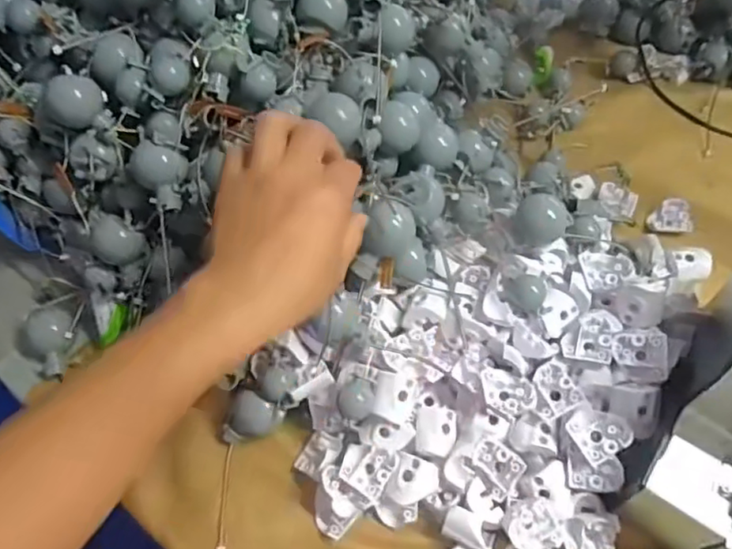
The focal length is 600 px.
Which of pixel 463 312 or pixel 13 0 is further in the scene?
pixel 13 0

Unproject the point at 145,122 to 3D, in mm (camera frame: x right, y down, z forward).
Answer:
(-155, -107, 419)

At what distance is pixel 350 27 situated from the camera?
43.9 cm

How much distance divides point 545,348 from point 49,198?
389mm

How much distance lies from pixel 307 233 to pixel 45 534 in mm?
178

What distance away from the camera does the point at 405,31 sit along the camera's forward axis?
0.449m

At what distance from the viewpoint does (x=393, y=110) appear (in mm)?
426

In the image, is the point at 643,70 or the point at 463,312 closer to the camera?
the point at 463,312

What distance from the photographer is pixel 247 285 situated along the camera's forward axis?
0.294 meters

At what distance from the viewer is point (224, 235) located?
1.000 ft

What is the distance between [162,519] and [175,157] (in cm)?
24.3

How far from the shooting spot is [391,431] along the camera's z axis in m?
0.398

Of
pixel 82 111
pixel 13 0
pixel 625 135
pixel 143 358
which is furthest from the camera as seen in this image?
pixel 625 135

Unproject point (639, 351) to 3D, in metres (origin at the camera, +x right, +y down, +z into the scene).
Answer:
(0.179, 0.051, 0.395)

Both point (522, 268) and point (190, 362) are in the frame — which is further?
point (522, 268)

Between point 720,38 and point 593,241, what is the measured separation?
1.078 ft

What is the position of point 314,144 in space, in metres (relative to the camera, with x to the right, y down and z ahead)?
(-0.028, -0.072, 0.328)

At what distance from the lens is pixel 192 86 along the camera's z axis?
0.406 m

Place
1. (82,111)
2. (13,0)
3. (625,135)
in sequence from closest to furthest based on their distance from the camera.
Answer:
(82,111) → (13,0) → (625,135)

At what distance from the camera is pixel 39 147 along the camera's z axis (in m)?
0.456

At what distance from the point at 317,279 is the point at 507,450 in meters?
0.177

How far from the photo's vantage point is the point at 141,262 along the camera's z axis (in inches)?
17.31

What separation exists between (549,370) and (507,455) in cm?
6.1
